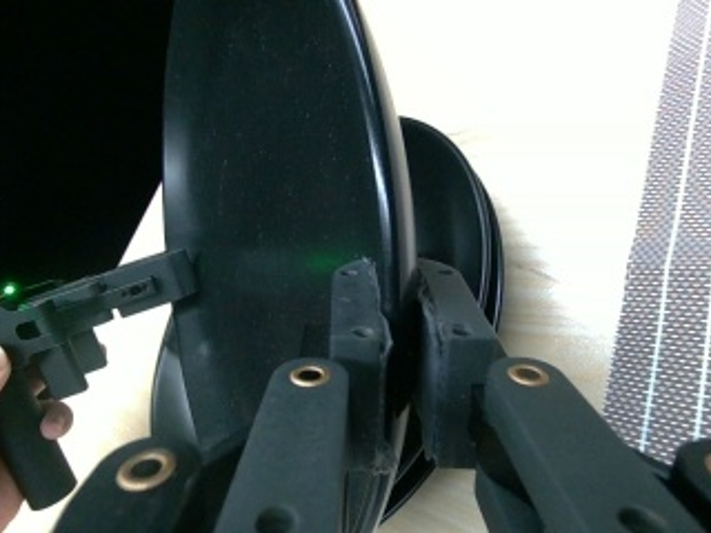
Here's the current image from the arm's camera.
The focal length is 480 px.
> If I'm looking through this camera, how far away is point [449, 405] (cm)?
Around 7.9 centimeters.
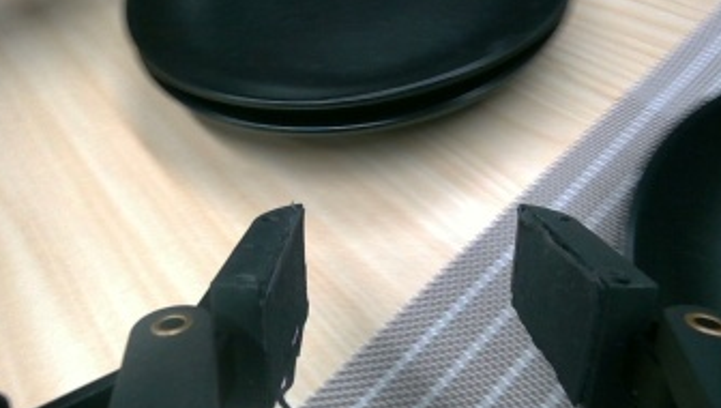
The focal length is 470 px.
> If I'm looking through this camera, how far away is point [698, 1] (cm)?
Around 22.9 centimeters.
